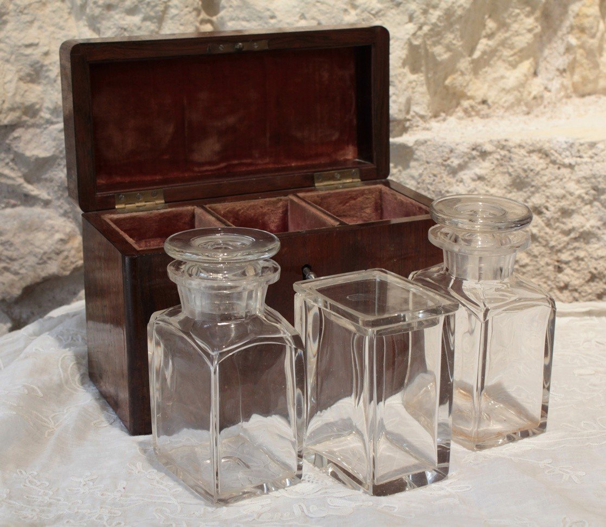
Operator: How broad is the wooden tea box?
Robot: 23.7 centimeters
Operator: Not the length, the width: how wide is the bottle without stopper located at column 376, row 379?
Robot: 8.3 centimeters
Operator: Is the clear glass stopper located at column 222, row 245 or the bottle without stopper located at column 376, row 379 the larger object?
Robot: the bottle without stopper
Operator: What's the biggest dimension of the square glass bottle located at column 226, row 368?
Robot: 15.4 centimeters
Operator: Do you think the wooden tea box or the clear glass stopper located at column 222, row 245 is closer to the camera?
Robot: the clear glass stopper
